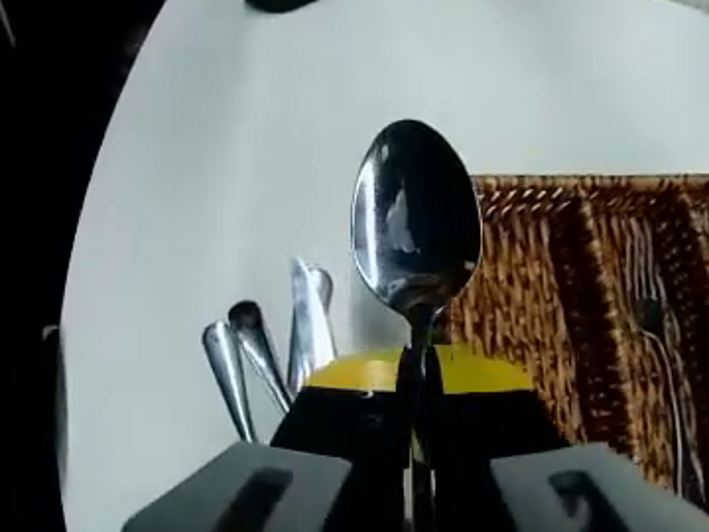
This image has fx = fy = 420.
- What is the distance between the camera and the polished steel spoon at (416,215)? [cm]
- Approximately 14.2 centimetres.
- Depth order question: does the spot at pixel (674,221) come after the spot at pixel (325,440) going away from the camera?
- Yes
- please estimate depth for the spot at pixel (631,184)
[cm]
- Looks like 20.6 centimetres.
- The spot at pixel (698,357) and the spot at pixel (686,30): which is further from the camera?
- The spot at pixel (686,30) lies farther out.
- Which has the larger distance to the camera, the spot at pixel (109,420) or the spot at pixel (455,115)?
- Probably the spot at pixel (455,115).
